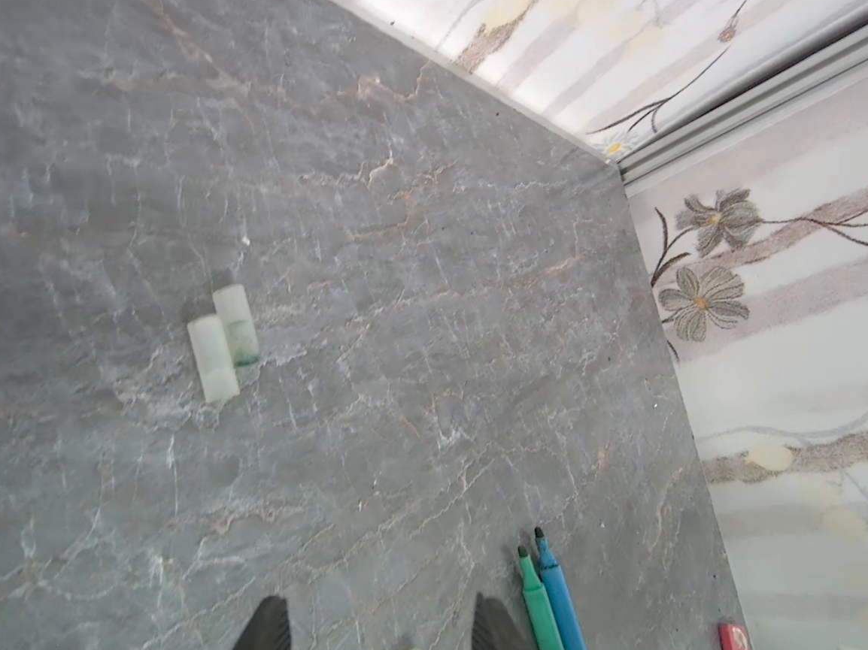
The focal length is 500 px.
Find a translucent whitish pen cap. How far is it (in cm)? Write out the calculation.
Position in the image: (205, 329)
Edge pixels: (202, 317), (223, 400)
Apparent size = √((223 − 202)² + (400 − 317)²) = 86 px
True size ≈ 3.6 cm
Distance from the camera = focal length × true size ÷ apparent size = 500 × 3.6 ÷ 86 = 20.9 cm
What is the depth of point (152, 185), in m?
0.24
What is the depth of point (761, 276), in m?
0.66
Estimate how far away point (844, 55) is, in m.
0.59
